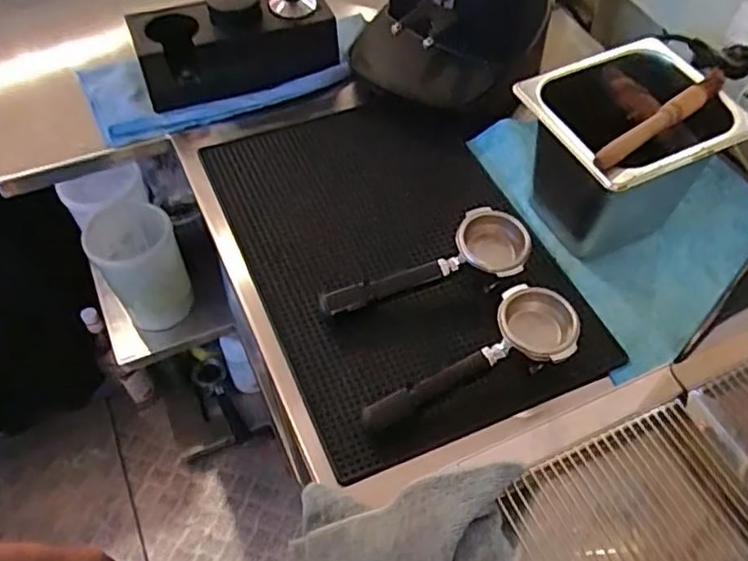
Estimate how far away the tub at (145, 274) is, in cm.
103.6
